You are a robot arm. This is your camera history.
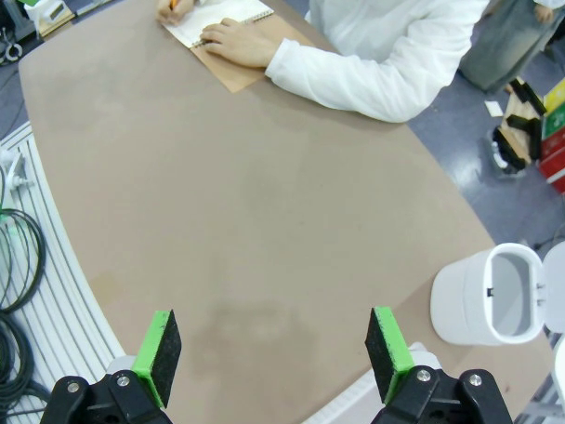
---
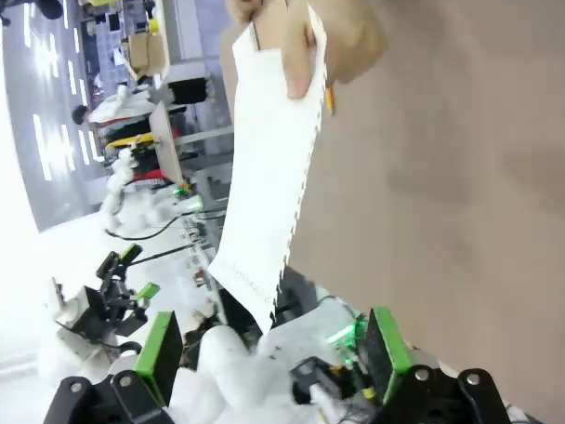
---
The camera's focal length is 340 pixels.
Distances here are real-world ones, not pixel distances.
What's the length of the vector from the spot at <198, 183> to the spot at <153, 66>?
38 in
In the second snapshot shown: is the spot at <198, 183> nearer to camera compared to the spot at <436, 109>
no
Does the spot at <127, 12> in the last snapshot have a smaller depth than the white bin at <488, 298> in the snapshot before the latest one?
no
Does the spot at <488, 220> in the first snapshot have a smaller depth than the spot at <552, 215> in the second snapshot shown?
no
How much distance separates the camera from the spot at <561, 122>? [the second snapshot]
8 in
